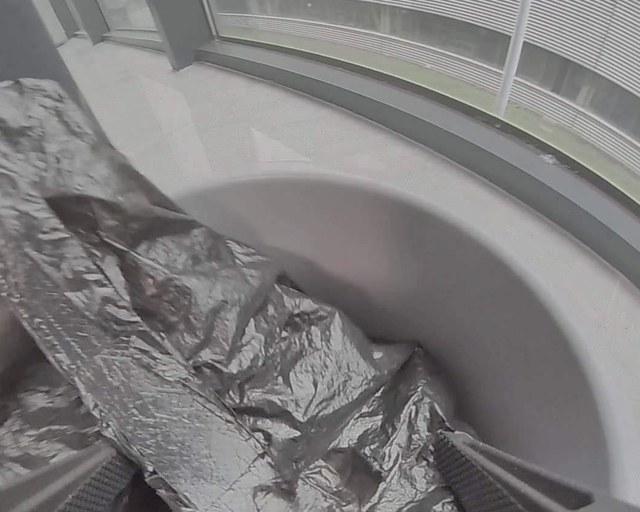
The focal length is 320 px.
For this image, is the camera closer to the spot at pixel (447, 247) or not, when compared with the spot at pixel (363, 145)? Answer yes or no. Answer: Yes.
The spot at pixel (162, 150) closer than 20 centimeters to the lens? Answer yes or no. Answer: No.
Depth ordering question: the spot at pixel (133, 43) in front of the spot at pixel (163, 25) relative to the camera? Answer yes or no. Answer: No.
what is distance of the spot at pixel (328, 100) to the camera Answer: 60.0 centimeters.
